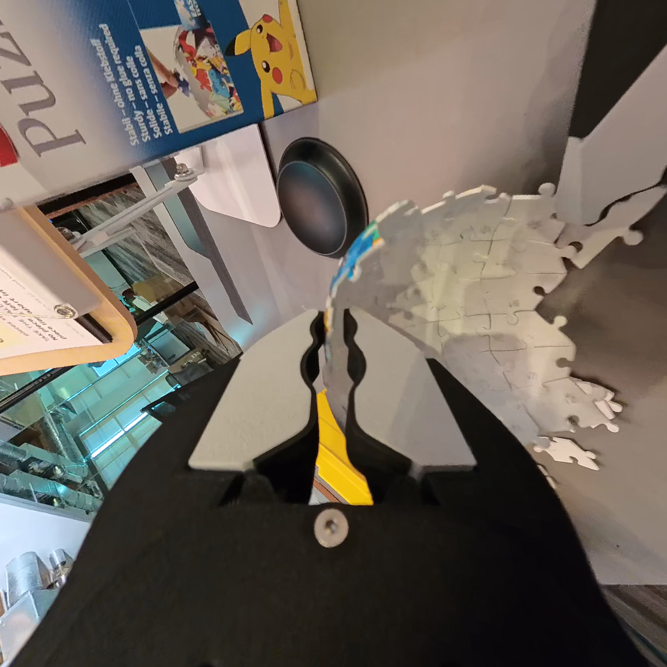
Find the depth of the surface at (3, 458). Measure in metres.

3.37 m

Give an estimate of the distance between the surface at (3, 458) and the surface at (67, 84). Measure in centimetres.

532 cm

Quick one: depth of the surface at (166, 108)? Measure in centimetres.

12 cm

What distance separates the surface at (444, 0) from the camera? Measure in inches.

4 in

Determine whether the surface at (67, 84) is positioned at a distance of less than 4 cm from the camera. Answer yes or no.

no

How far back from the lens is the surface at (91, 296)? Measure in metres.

0.21 m

